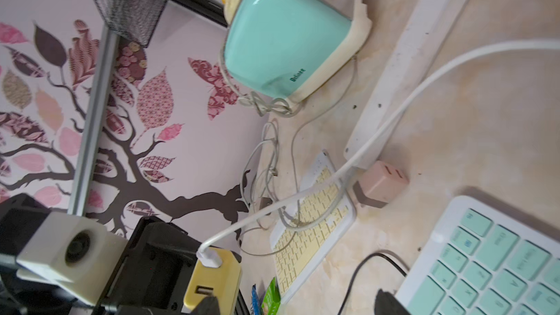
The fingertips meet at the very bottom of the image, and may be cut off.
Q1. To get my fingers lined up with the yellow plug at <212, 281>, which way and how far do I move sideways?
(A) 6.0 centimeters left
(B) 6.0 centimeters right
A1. (A) 6.0 centimeters left

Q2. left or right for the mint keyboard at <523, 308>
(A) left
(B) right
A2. (B) right

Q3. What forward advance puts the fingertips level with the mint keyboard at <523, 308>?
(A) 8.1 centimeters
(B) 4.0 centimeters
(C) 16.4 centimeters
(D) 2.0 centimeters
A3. (B) 4.0 centimeters

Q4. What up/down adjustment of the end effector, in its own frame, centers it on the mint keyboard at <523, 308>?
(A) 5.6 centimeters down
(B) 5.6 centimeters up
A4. (A) 5.6 centimeters down

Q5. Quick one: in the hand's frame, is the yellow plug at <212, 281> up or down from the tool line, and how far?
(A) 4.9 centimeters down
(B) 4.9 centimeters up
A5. (A) 4.9 centimeters down

